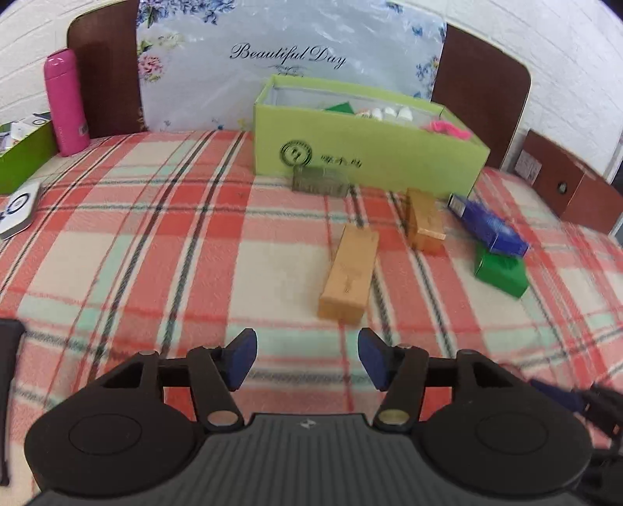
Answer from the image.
Need depth of the green box at x=501, y=271 from the camera. No need to be exact.

Roughly 0.24 m.

How far away from the viewer does the blue box at x=489, y=225 sit? No need to be exact.

It's 0.25 m away.

Would the light green bin at x=366, y=154 be farther from the viewpoint than pixel x=544, y=348? Write 1 for yes and 0 for no.

1

Find the distance between the gold box at x=349, y=274 and the camera. No need to be exact.

Depth: 0.20 m.

